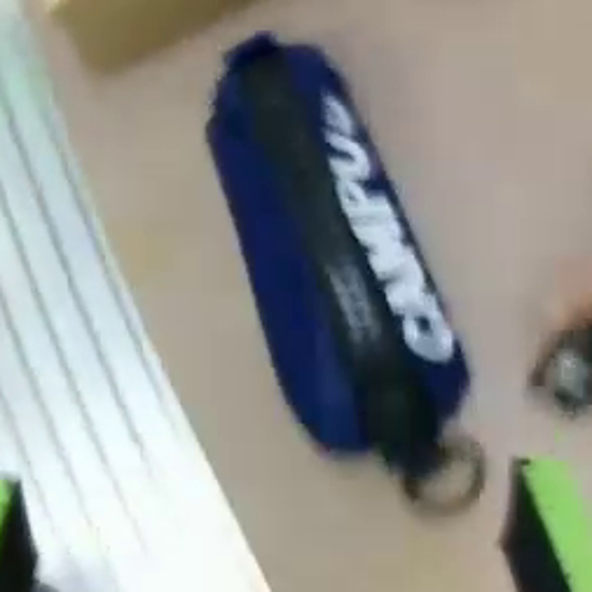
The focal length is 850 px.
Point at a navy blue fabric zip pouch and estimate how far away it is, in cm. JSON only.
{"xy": [366, 347], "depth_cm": 36.8}
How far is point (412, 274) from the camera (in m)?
0.42
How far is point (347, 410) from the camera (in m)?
0.38
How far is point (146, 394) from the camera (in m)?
0.62
